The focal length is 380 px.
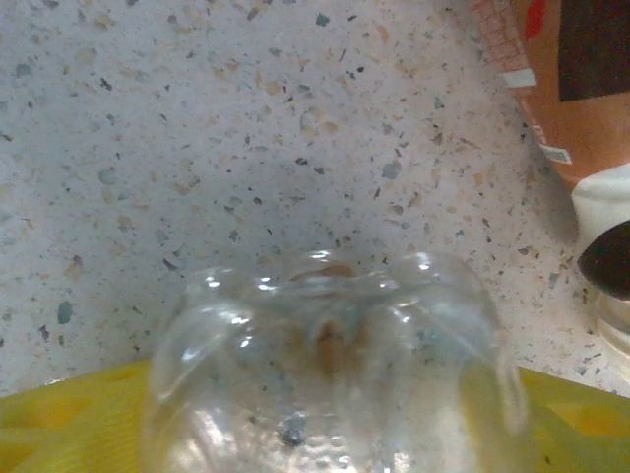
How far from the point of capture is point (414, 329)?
2.99 inches

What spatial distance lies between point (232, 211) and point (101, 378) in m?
0.044

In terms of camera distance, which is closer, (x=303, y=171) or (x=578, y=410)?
(x=578, y=410)

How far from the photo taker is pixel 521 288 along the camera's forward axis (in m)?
0.102

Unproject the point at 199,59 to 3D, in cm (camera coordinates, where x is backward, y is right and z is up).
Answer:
(-8.7, -2.6, 4.0)

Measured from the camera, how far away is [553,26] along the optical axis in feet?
0.201

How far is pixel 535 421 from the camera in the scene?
0.061 meters

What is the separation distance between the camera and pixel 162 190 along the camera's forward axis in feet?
0.291

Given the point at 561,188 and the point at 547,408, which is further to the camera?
the point at 561,188

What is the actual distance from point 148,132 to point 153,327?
0.150 ft

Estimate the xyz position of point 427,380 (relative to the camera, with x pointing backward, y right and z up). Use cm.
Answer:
(-7.0, 2.1, -2.7)

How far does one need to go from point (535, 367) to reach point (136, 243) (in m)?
0.110

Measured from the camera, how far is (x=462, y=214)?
3.86 inches

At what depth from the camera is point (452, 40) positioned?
9.4cm

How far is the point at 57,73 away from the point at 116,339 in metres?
0.062

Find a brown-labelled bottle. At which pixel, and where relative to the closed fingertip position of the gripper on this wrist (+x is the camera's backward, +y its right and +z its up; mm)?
(571, 89), offset (28, 43, 60)

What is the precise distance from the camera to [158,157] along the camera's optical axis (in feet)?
0.289
